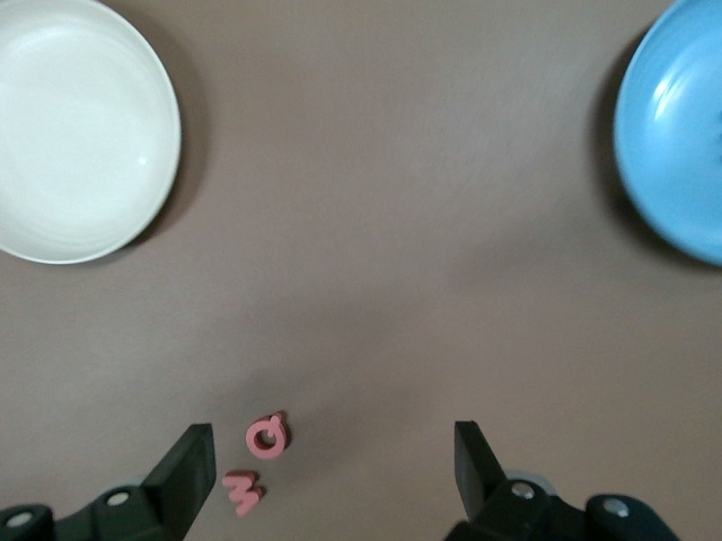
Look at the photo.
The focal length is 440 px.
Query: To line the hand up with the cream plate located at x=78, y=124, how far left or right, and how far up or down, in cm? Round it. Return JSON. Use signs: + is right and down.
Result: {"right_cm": -21, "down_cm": -16}
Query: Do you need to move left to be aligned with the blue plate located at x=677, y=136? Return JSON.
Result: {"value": false}
